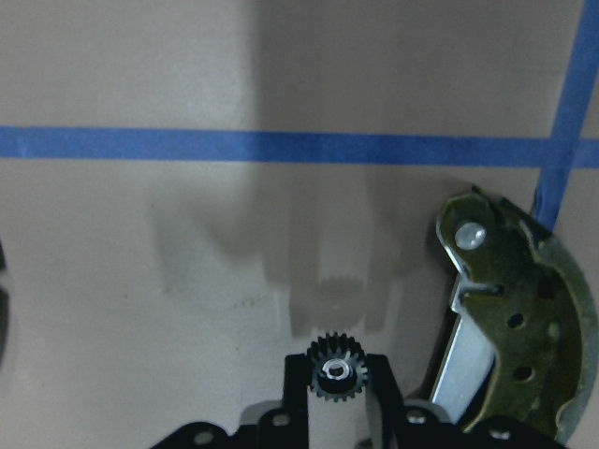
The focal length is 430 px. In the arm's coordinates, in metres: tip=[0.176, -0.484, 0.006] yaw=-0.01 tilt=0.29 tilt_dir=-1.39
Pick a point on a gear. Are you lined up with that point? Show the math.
Gear: at (340, 371)
Spot straight below the gripper: (335, 381)
Gap right in the picture ~ 0.001 m
Gap up in the picture ~ 0.009 m
Picture right, in the arm's axes = (cos(yaw), sin(yaw)) = (cos(-0.01), sin(-0.01)) = (1.000, -0.010)
Picture up, in the arm's axes = (-sin(yaw), cos(yaw)) = (0.010, 1.000)
Move = gap right * picture right + gap up * picture up = 0.001 * (1.000, -0.010) + 0.009 * (0.010, 1.000) = (0.001, 0.009) m
New position = tip + move = (0.176, -0.484) + (0.001, 0.009) = (0.177, -0.475) m
Length of the move = sqrt(0.001**2 + 0.009**2) = 0.009 m
Lined up (within 0.02 m)? 0.009 < 0.02, so yes
